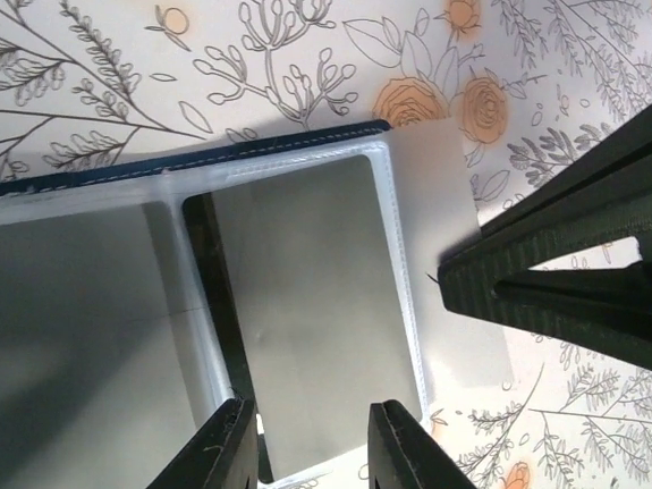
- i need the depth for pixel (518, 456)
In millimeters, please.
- 221 millimeters.
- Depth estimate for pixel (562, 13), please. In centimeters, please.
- 22.7 centimeters.
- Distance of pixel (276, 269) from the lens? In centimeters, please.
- 13.6 centimeters.
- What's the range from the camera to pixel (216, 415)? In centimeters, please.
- 8.2 centimeters.
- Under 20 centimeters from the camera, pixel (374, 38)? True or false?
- True.
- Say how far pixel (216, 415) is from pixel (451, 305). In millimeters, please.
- 89 millimeters.
